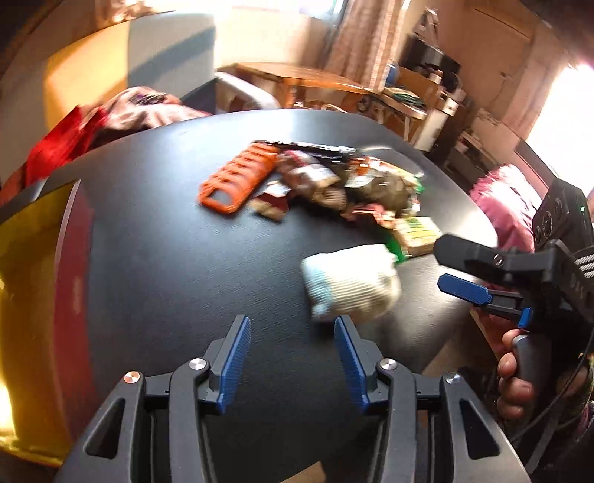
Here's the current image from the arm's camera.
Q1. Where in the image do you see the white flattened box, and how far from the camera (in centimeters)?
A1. This image doesn't seem to have a white flattened box in it.

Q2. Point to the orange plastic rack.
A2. 240,178

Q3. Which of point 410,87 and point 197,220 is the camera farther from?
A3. point 410,87

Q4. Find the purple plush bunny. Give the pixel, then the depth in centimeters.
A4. This image doesn't seem to have a purple plush bunny in it.

